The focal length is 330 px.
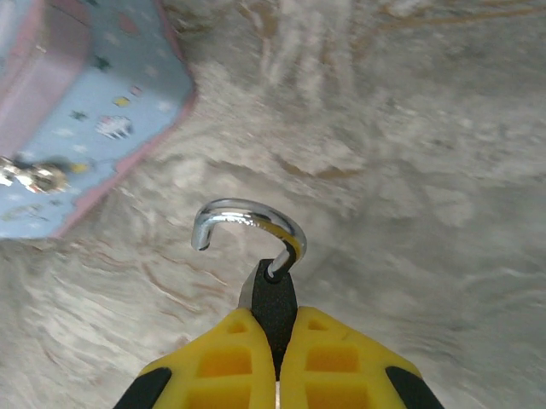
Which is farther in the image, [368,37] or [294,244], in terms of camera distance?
[368,37]

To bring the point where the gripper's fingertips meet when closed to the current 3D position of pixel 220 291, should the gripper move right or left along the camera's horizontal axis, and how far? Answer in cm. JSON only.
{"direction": "left", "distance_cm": 2.7}

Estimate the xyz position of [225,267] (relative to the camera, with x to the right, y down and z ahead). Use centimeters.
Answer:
(-2.4, 3.0, 16.0)

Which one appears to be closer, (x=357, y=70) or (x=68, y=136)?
(x=357, y=70)

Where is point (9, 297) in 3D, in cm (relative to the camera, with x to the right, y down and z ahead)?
(-22.9, 8.1, 28.5)

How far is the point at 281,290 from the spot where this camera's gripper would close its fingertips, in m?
0.011

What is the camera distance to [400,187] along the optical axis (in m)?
0.119

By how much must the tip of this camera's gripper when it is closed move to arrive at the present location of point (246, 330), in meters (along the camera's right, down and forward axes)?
(-0.008, -0.005, -0.013)

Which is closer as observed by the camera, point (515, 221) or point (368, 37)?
point (515, 221)

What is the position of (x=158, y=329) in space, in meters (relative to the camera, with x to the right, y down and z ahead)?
(-0.064, 0.069, 0.183)

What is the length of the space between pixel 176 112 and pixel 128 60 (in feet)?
0.118

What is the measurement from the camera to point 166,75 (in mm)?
164

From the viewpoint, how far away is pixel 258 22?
0.518ft

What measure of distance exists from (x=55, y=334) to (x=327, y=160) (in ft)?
0.783

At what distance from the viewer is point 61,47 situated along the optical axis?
12.2cm

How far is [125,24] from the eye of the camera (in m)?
0.151

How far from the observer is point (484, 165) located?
10.6 cm

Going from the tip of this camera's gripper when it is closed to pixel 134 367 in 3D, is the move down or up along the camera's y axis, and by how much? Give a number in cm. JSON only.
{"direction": "down", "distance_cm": 5.9}

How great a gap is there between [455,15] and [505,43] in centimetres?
1.9

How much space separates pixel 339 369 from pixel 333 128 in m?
0.092

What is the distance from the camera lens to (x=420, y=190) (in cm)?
11.6

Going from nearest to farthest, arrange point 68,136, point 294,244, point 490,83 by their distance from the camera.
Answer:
point 294,244 < point 490,83 < point 68,136

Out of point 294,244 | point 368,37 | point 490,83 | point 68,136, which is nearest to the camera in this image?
point 294,244

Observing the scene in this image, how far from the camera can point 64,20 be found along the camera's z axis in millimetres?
124

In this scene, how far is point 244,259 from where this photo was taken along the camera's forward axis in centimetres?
15.4

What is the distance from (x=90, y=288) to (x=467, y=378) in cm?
21.8

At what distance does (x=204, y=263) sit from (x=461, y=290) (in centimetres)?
11.3
